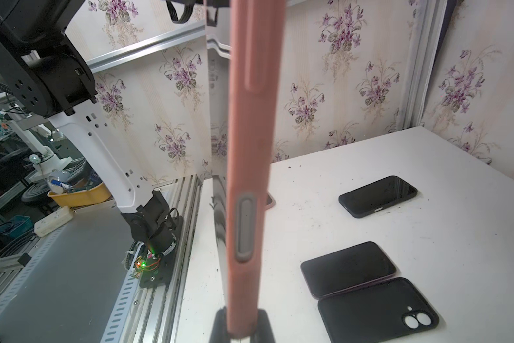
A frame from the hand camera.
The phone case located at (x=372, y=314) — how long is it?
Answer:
about 15.3 centimetres
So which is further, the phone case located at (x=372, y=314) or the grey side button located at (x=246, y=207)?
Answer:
the phone case
